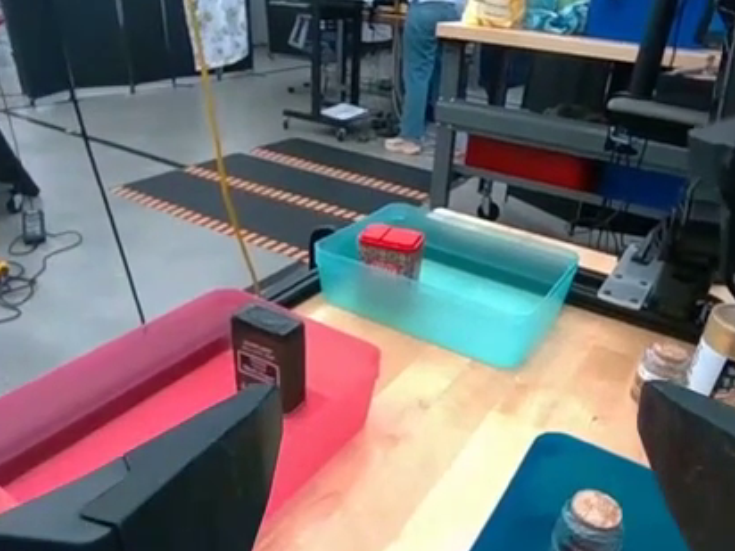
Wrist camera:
Should an alarm that triggers when the cork lid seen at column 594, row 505 is right of the gripper in the camera view stay silent?
no

During a left-to-right gripper sweep in the camera's view, is the cork lid reached after or before the gripper's present spot?
after

Seen through the back of a slide of this image, which side holds the pink tray seen at column 27, row 443, left or right?
right

